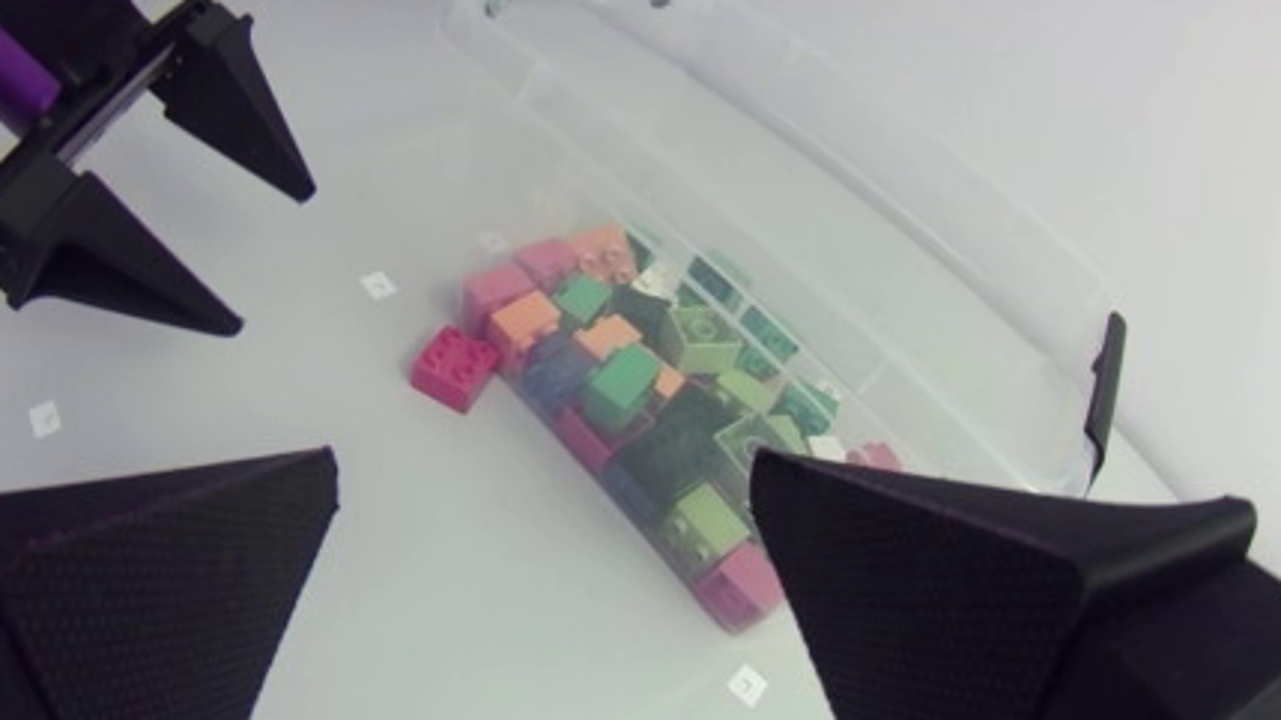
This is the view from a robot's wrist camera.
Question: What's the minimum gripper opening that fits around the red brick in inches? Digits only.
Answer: 1.4

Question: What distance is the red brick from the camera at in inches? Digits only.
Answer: 12.7

